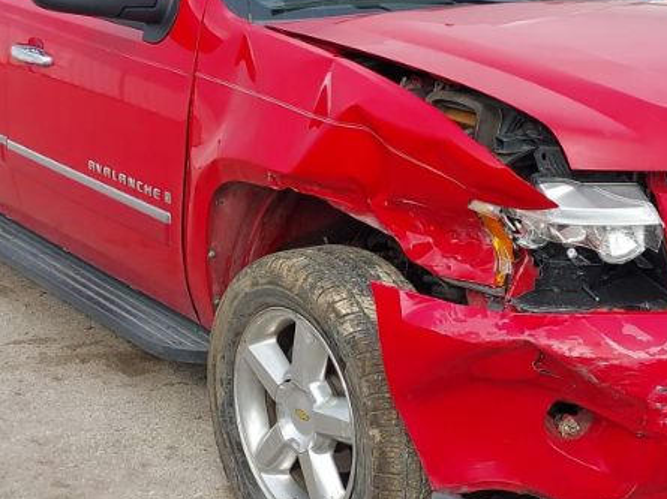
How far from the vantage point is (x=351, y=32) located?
3112mm

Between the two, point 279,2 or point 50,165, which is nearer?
point 279,2

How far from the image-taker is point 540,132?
268 cm

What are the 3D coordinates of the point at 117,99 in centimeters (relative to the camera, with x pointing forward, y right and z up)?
(371, -64, 45)

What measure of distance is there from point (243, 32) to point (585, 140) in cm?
113

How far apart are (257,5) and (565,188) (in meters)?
1.19

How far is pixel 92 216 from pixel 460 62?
168cm

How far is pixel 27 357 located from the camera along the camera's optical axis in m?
4.58

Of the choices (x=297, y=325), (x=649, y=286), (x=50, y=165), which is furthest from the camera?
(x=50, y=165)

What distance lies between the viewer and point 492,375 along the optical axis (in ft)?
8.45

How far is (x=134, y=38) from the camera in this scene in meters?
3.62

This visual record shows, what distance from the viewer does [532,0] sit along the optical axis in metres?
3.76

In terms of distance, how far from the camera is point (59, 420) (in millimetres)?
4055

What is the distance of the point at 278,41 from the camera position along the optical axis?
3109mm

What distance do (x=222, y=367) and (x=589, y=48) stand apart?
51.1 inches

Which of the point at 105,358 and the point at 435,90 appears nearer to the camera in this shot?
the point at 435,90

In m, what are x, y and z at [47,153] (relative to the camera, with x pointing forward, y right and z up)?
(4.17, -0.95, 0.32)

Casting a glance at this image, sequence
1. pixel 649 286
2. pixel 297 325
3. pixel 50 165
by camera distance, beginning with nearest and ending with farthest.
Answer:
pixel 649 286 → pixel 297 325 → pixel 50 165

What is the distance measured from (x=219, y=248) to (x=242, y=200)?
186mm

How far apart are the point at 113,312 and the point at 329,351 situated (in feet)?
4.09

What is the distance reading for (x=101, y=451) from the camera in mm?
3842

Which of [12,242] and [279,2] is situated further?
[12,242]

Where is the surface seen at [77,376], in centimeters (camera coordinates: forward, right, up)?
(440, -90, -45)
